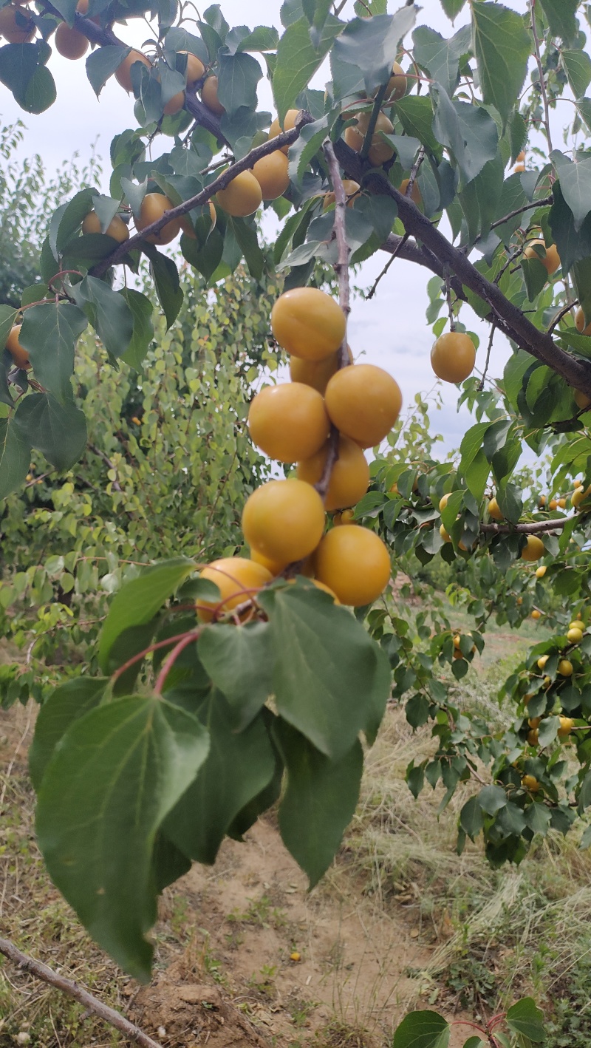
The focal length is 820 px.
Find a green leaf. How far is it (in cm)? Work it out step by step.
Pixel: (117, 815)
Endpoints: (97, 941), (133, 696)
Size in the image = √((133 − 97)² + (941 − 696)²) = 248 px
Real size ≈ 8.8 cm
Depth = focal length × real size / size in the image = 820 × 8.8 / 248 = 29.1 cm
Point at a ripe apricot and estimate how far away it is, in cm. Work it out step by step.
Pixel: (283, 520)
Endpoints: (264, 556), (304, 481)
Size in the image = √((304 − 264)² + (556 − 481)²) = 85 px
Real size ≈ 3.7 cm
Depth = focal length × real size / size in the image = 820 × 3.7 / 85 = 35.7 cm
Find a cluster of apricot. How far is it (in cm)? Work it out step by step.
Pixel: (312, 451)
Endpoints: (300, 573), (331, 300)
Size in the image = √((331 − 300)² + (573 − 300)²) = 275 px
Real size ≈ 12.9 cm
Depth = focal length × real size / size in the image = 820 × 12.9 / 275 = 38.5 cm
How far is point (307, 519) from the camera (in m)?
0.35
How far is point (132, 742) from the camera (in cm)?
30.0
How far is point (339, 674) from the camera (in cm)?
32.5
